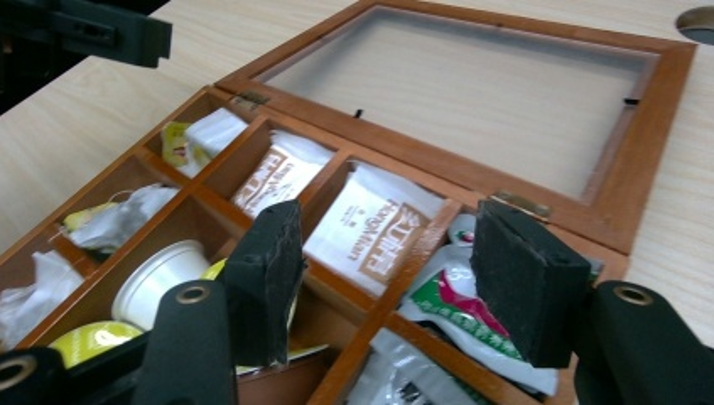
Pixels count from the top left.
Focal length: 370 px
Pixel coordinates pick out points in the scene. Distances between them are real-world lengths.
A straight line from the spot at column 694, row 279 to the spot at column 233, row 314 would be 21 cm long.
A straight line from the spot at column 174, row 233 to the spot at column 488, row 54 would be 26 cm long.
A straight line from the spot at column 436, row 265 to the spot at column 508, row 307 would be 7 cm long.
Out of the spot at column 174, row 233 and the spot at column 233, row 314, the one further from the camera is the spot at column 174, row 233.
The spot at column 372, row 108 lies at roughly 28 cm from the camera.
